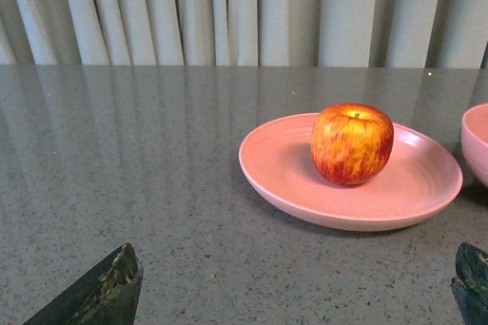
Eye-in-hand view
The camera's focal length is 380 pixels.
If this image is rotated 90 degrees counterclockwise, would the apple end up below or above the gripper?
above
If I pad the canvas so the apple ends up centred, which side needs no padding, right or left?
left
